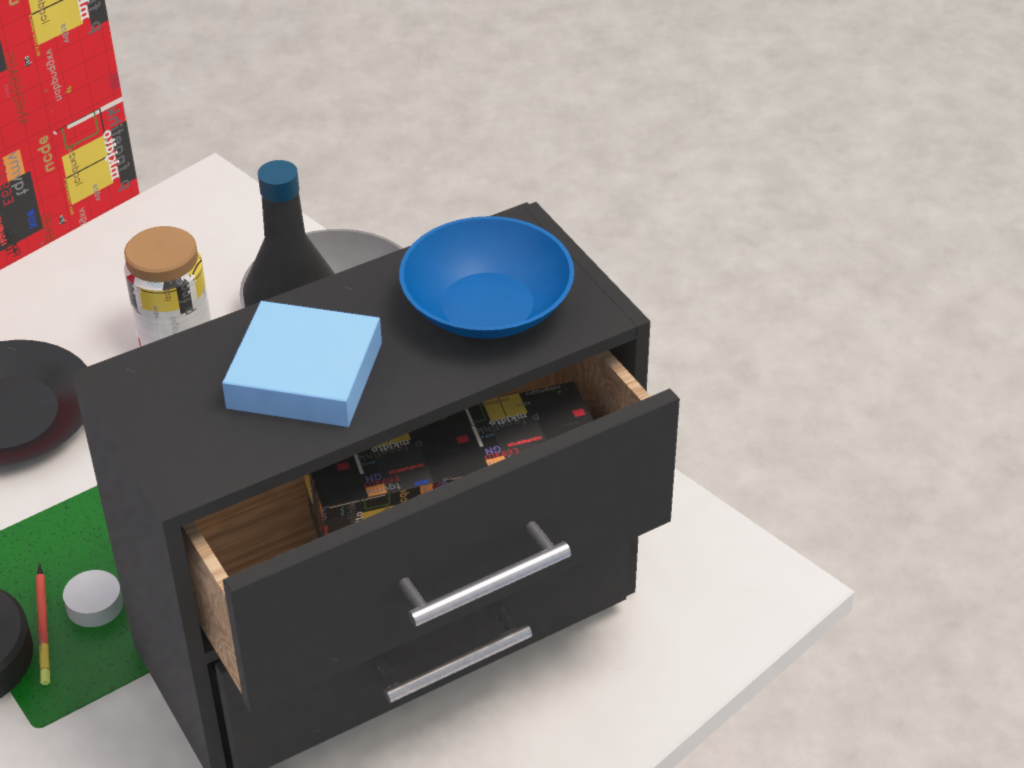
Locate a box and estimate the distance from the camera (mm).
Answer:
(303, 363), 1279 mm

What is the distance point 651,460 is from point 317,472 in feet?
0.757

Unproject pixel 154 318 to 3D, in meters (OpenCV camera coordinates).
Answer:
(-0.313, -0.057, 1.693)

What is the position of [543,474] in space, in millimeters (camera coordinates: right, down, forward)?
(21, 60, 1281)

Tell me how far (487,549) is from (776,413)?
5.248 ft

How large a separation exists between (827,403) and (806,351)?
0.114 m

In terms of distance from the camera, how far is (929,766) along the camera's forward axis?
7.863 feet

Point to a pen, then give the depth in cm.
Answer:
(42,627), 151.4 cm

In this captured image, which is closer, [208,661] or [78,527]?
[208,661]

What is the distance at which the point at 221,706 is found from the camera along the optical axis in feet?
4.507

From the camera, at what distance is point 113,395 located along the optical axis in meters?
1.295

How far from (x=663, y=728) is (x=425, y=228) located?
1802 millimetres

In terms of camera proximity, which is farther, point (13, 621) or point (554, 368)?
point (13, 621)

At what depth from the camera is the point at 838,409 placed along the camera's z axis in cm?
285.0

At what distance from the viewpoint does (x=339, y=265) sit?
5.961 feet

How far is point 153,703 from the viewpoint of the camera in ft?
4.831

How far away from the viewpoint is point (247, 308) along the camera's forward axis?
135.7 cm

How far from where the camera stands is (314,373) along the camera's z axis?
4.174ft

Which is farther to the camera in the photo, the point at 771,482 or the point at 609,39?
the point at 609,39
